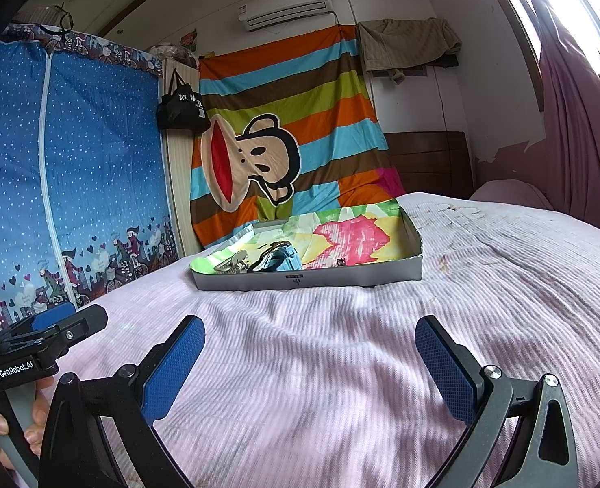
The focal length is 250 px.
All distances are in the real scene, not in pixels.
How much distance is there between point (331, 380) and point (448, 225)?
1.131ft

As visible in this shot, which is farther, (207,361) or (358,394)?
(207,361)

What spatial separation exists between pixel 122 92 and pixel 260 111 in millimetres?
969

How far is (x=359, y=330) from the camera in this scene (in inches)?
8.18

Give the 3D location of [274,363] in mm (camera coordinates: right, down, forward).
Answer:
(-23, 102, 196)

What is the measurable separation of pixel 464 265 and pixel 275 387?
252 millimetres

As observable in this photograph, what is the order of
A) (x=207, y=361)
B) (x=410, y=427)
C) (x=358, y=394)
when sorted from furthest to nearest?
(x=207, y=361), (x=358, y=394), (x=410, y=427)

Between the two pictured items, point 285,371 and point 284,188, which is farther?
point 284,188

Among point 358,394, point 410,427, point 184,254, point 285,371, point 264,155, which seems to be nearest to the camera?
point 410,427

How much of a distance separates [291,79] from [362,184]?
37.29 inches

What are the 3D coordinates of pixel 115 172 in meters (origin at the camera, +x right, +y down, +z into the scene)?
(-0.810, -0.315, 0.841)

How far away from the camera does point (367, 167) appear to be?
1.43m

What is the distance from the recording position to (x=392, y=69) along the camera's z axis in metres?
1.34

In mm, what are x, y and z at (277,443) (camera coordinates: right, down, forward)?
(-15, 128, 122)

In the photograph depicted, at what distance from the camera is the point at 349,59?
1.42 metres

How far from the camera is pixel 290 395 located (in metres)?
0.16

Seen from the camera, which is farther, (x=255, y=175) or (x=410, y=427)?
(x=255, y=175)

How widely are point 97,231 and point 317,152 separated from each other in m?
1.29

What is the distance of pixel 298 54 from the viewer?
1.46 metres

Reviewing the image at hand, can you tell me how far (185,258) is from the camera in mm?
458

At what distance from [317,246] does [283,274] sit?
0.494 feet

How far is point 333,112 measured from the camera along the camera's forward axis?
1.48 m

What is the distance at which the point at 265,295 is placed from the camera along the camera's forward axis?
304 mm
